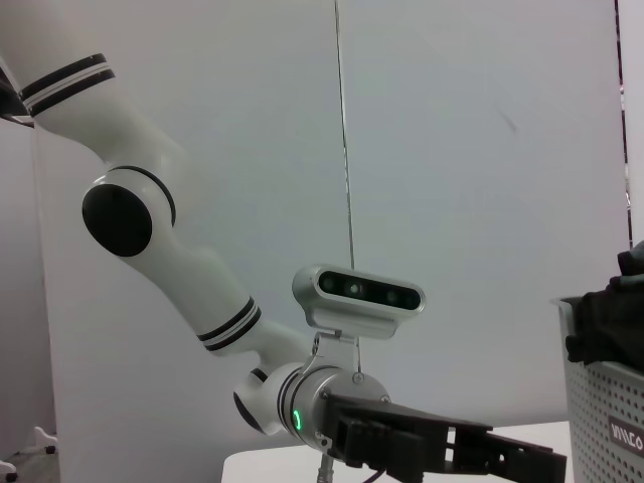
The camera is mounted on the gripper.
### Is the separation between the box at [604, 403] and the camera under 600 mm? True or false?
true

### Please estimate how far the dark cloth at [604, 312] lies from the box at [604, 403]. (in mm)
78

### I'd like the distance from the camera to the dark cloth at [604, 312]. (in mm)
488

